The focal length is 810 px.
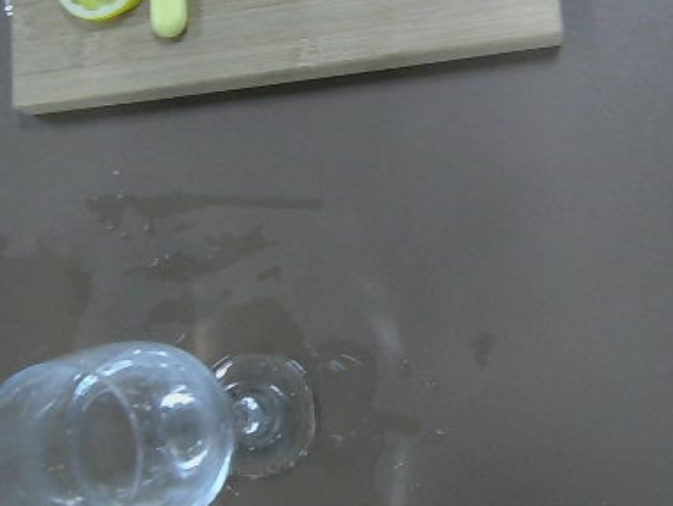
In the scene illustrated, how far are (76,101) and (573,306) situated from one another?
314 mm

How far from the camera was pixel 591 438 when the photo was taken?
417mm

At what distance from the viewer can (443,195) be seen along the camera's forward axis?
45.2 cm

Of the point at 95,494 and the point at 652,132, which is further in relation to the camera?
the point at 652,132

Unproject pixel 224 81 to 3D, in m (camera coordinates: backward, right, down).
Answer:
(-0.478, -0.065, -0.099)

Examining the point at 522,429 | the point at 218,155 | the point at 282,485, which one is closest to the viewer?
the point at 522,429

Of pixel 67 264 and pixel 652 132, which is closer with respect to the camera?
pixel 652 132

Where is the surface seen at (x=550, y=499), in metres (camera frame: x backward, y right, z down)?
(-0.419, 0.112, 0.129)

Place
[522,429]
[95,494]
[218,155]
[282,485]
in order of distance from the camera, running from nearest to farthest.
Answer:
1. [95,494]
2. [522,429]
3. [282,485]
4. [218,155]

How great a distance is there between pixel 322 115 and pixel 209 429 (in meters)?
0.219

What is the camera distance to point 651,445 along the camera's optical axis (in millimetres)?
409

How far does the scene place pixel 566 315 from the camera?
42.7 centimetres

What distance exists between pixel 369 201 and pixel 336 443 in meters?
0.136

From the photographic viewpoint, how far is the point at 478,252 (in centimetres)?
44.3

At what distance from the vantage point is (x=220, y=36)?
479 mm

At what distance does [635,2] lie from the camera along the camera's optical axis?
17.20 inches

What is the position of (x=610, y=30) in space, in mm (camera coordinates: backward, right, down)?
(-438, 152, -124)

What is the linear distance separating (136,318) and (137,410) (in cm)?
21.0

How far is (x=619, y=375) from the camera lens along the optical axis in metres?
0.417

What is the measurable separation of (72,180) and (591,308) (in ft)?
1.039

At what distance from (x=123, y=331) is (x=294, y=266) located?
10.9 cm

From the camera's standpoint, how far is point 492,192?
1.459 feet
